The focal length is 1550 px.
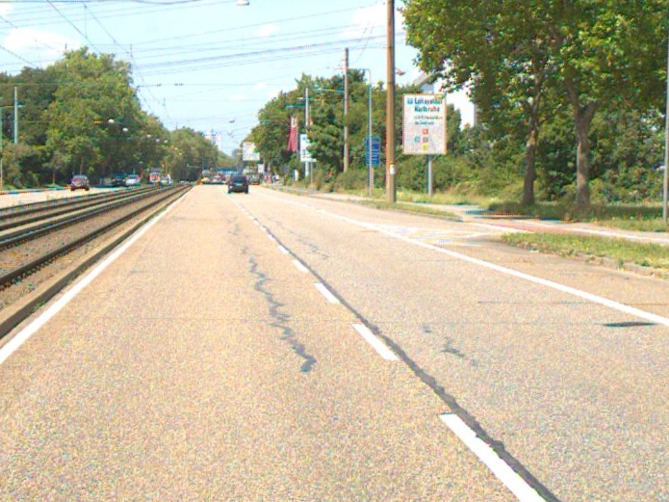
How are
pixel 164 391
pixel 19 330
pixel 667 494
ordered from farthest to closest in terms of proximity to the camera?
pixel 19 330 > pixel 164 391 > pixel 667 494

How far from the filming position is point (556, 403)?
10.9 metres

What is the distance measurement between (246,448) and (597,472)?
190 centimetres

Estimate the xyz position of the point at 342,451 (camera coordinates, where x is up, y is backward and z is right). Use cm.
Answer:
(-107, -881, 4)

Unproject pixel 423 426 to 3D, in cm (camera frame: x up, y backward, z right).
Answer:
(-103, -973, 55)

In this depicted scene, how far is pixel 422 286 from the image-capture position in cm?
2193

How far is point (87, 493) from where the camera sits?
24.9ft

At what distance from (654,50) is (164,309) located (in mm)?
34974

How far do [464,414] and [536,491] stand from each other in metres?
2.36

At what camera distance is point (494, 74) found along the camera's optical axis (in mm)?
61982

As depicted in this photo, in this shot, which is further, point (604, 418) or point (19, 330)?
point (19, 330)

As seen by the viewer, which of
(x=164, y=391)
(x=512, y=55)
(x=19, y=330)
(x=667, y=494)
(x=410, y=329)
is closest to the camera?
(x=667, y=494)

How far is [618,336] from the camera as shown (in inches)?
612

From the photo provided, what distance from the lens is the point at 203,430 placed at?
9405 millimetres

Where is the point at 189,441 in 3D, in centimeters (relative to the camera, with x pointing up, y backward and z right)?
(-105, -903, -84)

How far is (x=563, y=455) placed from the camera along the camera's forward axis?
8797mm

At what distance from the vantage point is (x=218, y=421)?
9714 mm

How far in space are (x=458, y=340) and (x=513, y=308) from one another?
3.84 meters

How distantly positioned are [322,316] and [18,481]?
31.3ft

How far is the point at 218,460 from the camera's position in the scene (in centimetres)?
839

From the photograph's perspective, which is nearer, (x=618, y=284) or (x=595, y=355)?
(x=595, y=355)

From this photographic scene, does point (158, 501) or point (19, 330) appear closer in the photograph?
point (158, 501)

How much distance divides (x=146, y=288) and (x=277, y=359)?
26.4 feet
